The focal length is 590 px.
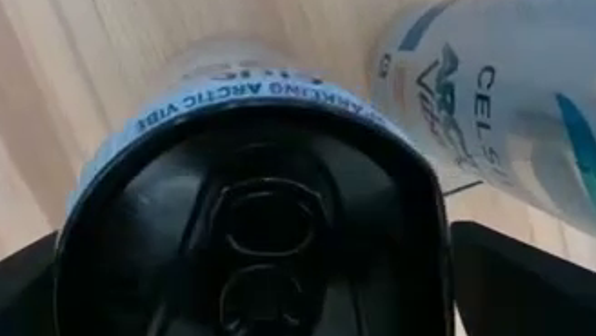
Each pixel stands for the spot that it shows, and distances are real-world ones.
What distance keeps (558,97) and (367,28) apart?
0.126m

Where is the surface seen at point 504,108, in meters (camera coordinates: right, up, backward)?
(0.042, 0.012, -0.127)

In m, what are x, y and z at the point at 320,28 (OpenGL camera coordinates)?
(0.008, 0.053, -0.223)

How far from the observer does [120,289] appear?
88 millimetres

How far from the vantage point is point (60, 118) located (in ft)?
0.849

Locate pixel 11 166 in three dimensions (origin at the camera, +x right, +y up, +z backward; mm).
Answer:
(-134, 1, -261)

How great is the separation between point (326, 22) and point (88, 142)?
12.3 centimetres

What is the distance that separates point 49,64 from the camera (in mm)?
252

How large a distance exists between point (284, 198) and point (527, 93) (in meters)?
0.057

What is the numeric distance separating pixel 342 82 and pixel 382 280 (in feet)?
0.469

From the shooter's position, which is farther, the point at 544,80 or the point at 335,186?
the point at 544,80

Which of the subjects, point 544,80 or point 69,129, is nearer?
point 544,80

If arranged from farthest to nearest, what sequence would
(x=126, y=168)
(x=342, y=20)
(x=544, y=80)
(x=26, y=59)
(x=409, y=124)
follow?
(x=26, y=59) → (x=342, y=20) → (x=409, y=124) → (x=544, y=80) → (x=126, y=168)

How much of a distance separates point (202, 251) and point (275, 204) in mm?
13

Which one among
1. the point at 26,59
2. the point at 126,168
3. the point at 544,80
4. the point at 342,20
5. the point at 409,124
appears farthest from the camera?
the point at 26,59

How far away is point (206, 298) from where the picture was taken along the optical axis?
91 mm

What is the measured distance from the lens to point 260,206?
0.293 feet

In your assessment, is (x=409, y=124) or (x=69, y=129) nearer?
(x=409, y=124)

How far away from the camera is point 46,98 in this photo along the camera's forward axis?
25.5cm

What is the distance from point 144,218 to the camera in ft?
0.285

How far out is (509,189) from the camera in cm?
14.6

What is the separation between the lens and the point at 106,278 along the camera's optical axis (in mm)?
87

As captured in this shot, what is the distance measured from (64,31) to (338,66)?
4.83 inches
